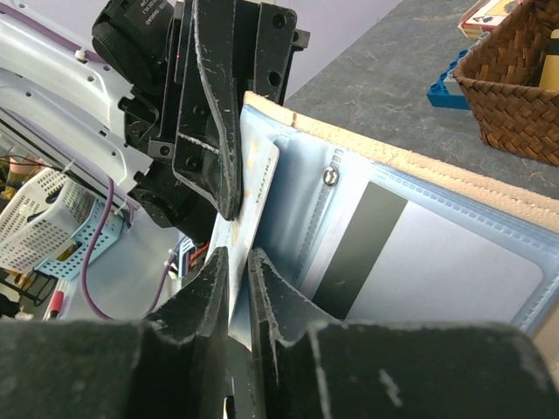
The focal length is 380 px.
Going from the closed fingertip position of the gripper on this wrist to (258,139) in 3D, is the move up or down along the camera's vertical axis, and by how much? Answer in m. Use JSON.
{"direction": "up", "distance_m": 0.045}

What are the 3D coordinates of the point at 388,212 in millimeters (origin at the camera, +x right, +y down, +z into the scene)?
(33, 1, 120)

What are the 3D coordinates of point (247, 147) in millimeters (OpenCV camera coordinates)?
(-14, -26, 159)

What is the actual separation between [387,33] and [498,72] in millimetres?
318

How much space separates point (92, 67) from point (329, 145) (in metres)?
0.290

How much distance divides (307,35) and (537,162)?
21.5 cm

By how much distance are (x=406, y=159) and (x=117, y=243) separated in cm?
80.7

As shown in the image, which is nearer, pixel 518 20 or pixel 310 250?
pixel 310 250

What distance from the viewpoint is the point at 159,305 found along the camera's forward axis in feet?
1.775

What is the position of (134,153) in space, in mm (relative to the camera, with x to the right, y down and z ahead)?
(-176, -68, 442)

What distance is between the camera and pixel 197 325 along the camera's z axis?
7.4 cm

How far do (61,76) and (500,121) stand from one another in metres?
0.378

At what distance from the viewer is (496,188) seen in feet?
0.344

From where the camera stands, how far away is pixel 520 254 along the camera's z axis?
4.11 inches

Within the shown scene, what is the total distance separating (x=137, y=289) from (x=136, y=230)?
19.8cm

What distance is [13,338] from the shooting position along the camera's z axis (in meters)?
0.031

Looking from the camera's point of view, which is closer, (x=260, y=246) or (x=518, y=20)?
(x=260, y=246)

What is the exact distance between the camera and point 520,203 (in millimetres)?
103

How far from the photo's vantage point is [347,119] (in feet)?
1.741

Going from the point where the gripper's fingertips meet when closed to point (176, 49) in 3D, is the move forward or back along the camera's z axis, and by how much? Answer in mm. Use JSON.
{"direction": "forward", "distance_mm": 71}

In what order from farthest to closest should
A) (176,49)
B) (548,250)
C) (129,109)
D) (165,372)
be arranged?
(129,109) > (176,49) > (548,250) > (165,372)

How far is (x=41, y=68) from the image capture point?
0.330 m

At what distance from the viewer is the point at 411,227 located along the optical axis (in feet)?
0.385

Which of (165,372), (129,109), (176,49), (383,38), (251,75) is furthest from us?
(383,38)

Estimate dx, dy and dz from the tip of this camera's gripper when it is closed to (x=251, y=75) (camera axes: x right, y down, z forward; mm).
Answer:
(2, -87, 46)

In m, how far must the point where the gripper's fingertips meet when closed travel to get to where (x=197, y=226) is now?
0.378
